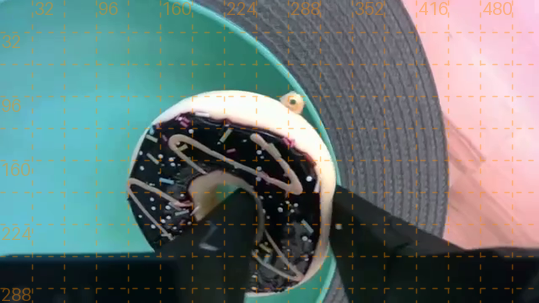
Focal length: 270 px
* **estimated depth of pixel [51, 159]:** 5.9 inches
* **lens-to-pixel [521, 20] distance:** 7.4 inches
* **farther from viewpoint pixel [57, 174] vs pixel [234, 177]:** pixel [57, 174]
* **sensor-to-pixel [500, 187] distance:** 8.8 inches
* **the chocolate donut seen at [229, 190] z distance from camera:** 3.7 inches
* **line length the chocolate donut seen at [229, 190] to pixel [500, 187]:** 9.6 inches
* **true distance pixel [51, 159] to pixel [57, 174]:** 0.4 inches
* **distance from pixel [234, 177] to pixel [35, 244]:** 5.9 inches
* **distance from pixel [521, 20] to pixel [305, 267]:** 8.9 inches
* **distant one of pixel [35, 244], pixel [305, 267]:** pixel [35, 244]
